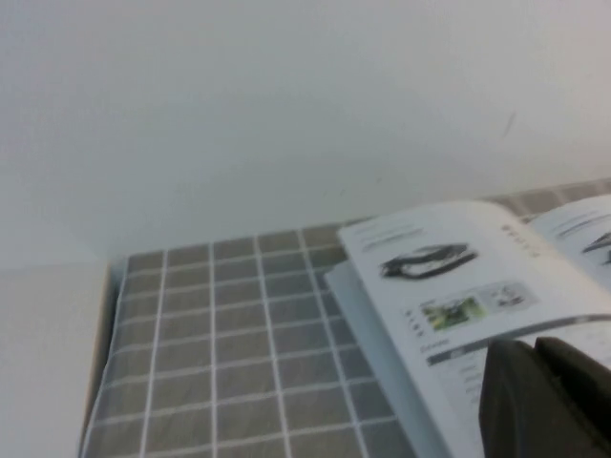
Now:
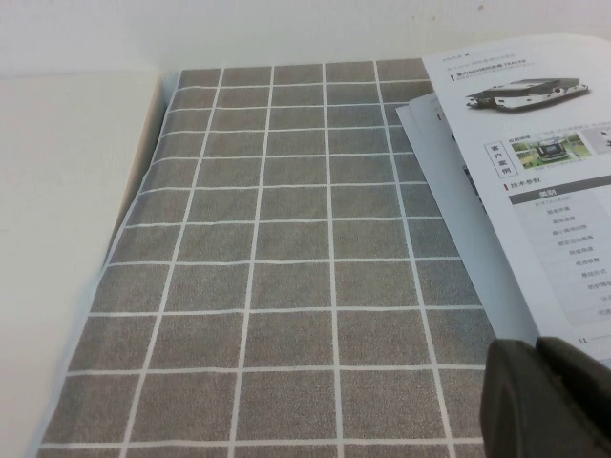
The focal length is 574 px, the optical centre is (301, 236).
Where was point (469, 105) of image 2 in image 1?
[382, 273]
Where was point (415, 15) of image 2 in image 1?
[328, 192]
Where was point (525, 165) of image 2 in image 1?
[435, 328]
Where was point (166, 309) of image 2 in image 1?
out of view
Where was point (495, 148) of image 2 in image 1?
[408, 313]
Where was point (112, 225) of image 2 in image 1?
[79, 426]
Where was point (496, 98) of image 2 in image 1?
[403, 266]
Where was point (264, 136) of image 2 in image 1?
[211, 315]
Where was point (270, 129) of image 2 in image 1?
[216, 307]
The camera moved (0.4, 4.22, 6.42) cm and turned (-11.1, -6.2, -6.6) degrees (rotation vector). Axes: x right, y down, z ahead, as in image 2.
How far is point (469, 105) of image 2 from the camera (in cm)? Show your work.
In image 1: (382, 273)
Lens distortion: small
Without the rotation = (382, 273) rotated by (11.1, 6.2, 6.6) degrees = (449, 174)
Shift in y = 174 - 105 = 69 px
Pixels from centre = 174 - 236 = -62 px
Depth = (focal length · move down - pixels from centre · move ahead) / shift = (574 · 4.22 - (-62) · 6.42) / 69 = (2422.28 - (-398.04)) / 69 = 2820.32 / 69 = 40.9 cm
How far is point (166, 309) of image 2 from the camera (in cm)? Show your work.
In image 1: out of view, so can't triangulate
Depth by eye ≈ 31.9 cm
